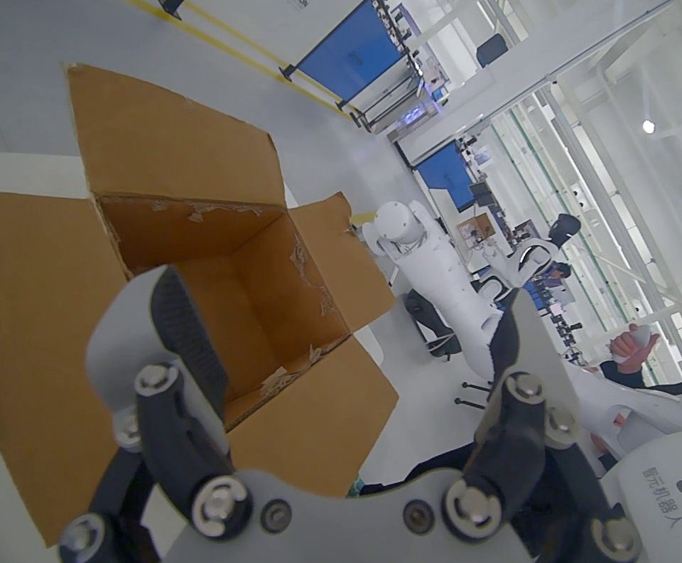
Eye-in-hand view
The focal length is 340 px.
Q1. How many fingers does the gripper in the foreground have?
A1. The gripper has two fingers.

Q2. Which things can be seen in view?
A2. Cardboard box, gripper, white robot arms, blue panels, yellow floor lines, a person's hand

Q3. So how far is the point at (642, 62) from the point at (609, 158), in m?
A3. 1.59

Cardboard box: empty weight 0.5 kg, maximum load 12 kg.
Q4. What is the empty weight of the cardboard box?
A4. The cardboard box has an empty weight of 0.5 kg.

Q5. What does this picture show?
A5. A gripper is held over an open, empty cardboard box in a bright indoor workspace, with white robotic equipment in the background.

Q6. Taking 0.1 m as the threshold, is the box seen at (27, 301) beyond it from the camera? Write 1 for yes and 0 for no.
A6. 1

